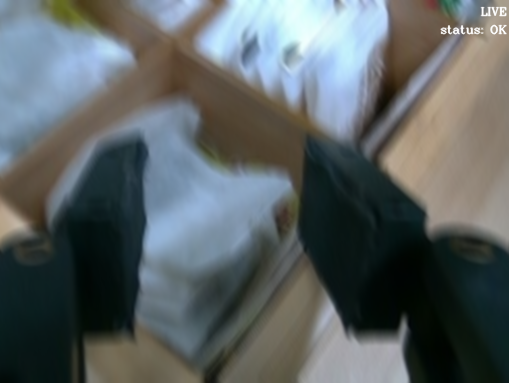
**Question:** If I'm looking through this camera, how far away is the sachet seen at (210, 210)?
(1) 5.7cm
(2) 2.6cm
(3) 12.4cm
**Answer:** (3)

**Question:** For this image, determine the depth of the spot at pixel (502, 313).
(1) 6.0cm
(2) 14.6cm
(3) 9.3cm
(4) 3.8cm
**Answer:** (1)

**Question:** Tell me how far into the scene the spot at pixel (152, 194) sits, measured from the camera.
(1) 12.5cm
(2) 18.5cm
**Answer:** (1)

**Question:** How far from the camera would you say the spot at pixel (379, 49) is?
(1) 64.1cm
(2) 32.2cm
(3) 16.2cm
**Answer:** (3)

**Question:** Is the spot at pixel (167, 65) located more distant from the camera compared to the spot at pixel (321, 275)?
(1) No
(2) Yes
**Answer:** (2)

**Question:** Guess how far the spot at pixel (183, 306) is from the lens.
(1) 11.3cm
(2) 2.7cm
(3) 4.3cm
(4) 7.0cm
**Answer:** (1)

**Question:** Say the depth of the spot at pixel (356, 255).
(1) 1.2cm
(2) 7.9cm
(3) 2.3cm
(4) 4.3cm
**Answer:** (2)

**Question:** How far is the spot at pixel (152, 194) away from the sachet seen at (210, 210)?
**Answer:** 1.7cm

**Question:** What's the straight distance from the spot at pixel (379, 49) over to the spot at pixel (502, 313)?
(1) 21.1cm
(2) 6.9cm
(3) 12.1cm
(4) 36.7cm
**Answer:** (3)

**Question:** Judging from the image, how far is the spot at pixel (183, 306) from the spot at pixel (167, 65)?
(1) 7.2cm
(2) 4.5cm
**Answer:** (1)

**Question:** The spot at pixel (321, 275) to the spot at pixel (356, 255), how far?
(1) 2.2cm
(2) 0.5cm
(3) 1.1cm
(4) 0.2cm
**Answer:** (1)

